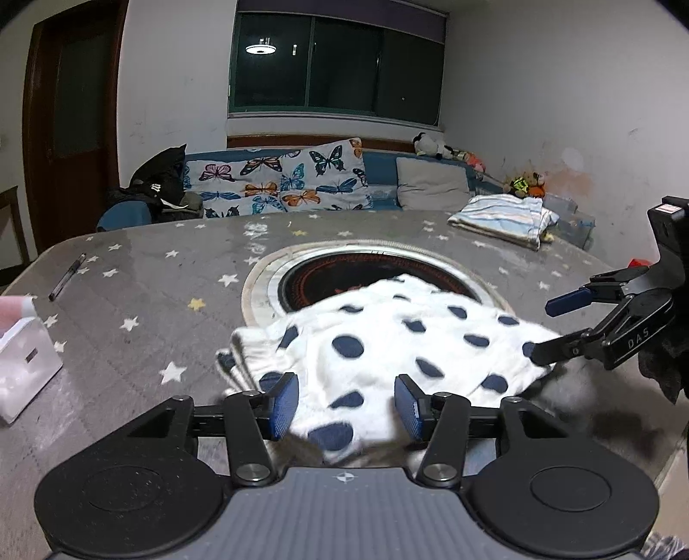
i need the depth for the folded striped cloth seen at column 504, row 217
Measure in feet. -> 2.0
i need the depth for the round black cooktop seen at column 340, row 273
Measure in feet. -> 1.3
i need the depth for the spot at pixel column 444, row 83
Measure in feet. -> 8.7
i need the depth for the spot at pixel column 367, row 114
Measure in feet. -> 8.8
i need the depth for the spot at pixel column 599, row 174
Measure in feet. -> 4.7
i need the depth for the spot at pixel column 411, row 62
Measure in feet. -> 8.2
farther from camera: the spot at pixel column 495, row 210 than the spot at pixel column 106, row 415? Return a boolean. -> true
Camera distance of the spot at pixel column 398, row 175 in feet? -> 7.0
